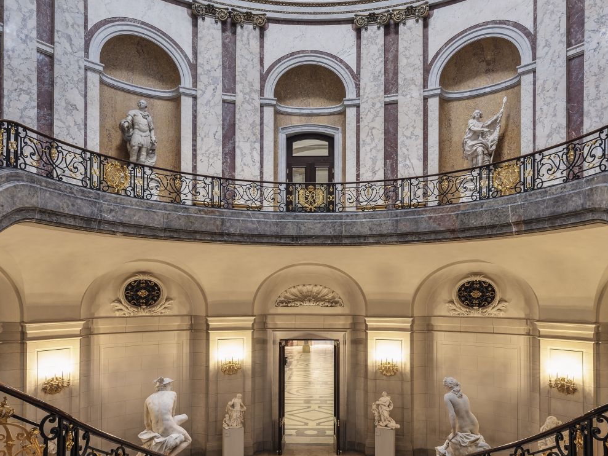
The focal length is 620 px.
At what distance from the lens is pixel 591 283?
10.6 meters

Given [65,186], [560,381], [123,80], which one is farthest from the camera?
[123,80]

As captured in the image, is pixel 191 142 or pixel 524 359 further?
pixel 191 142

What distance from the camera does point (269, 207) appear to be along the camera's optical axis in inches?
560

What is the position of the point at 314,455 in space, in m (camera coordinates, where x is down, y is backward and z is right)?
(4.84, -13.49, 0.23)

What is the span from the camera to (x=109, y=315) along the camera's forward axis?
1237 cm

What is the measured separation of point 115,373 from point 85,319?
1.32 meters

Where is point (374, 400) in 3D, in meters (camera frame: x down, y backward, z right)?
(3.66, -13.36, 1.51)

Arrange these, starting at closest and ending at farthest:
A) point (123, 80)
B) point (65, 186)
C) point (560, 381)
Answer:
point (65, 186)
point (560, 381)
point (123, 80)

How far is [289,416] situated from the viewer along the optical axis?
1623cm

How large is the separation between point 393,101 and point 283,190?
3.41 m

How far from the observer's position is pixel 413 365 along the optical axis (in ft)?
43.2

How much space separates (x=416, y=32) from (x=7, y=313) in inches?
416

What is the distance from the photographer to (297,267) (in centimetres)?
1313

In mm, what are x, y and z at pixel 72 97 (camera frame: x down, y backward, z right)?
(-2690, -12550, -4749)

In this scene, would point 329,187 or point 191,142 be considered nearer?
point 329,187

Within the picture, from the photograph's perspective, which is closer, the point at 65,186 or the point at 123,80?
the point at 65,186

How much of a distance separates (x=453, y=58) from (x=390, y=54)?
1.50 meters

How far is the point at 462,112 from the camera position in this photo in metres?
14.3

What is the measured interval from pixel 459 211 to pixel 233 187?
5.56 meters

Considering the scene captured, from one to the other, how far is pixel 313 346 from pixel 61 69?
22408mm

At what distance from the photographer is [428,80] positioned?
46.8ft

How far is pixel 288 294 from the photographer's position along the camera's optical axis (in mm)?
13673
